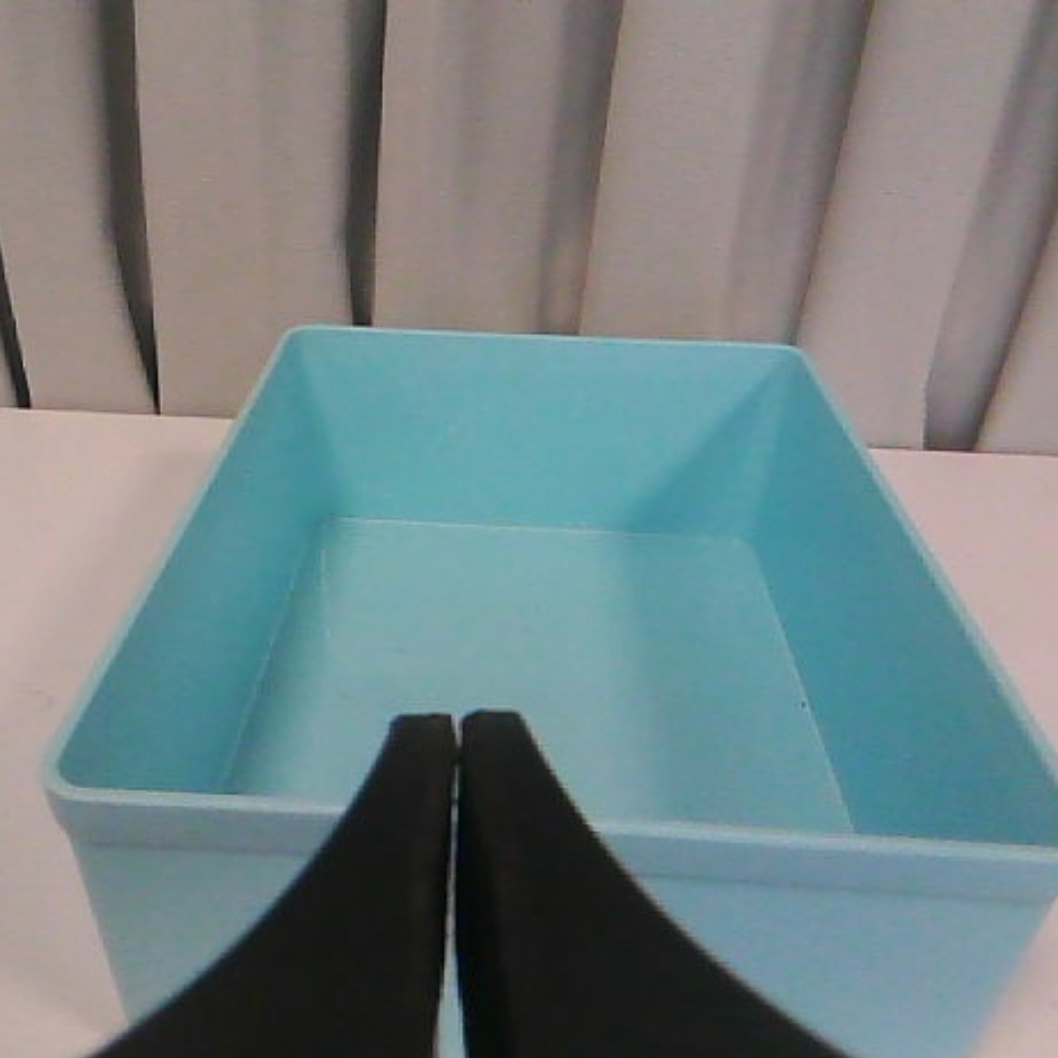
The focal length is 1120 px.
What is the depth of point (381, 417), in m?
0.538
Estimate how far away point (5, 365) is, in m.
0.677
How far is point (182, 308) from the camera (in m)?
0.639
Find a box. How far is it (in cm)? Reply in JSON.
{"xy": [562, 621], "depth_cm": 49.6}
